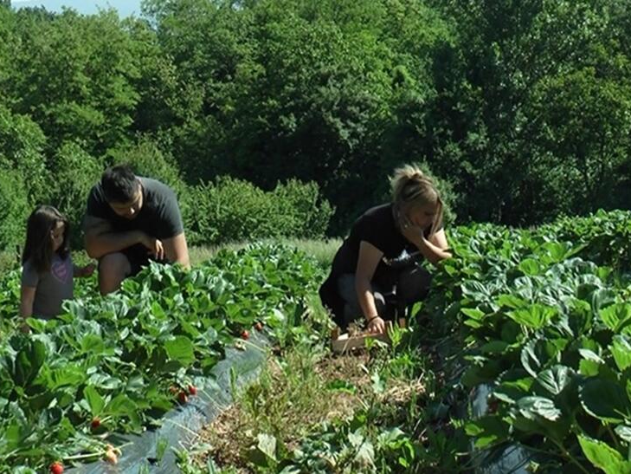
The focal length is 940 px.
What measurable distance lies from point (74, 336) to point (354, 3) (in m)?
50.0

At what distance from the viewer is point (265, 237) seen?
93.2 feet

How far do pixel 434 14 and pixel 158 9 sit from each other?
62.1 ft

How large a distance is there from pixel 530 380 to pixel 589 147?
32374 millimetres

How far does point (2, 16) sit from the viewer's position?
213ft

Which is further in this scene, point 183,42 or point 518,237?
point 183,42

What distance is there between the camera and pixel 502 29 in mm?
35044

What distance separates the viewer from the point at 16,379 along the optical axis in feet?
9.65

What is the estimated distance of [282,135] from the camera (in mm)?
38763

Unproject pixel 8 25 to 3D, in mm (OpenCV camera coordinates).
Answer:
(-21049, -14469, 64051)

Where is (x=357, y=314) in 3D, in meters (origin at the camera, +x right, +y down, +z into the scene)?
(0.26, 0.48, 5.87)

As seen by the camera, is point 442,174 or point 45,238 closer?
point 45,238

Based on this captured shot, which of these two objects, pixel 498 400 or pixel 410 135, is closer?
pixel 498 400

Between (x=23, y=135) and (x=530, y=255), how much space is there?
37.5 meters

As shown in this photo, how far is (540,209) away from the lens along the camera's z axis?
3513cm

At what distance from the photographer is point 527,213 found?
35093mm

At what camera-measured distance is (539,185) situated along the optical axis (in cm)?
3491

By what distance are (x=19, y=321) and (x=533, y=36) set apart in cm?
3097

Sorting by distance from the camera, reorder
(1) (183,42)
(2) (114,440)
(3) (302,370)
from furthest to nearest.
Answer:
(1) (183,42) → (3) (302,370) → (2) (114,440)

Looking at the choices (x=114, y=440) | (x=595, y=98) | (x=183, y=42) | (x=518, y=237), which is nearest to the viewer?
(x=114, y=440)

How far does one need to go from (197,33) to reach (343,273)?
45.5 meters

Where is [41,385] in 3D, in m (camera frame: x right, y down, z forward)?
(-0.85, 0.46, 2.91)

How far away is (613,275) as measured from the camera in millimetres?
5758
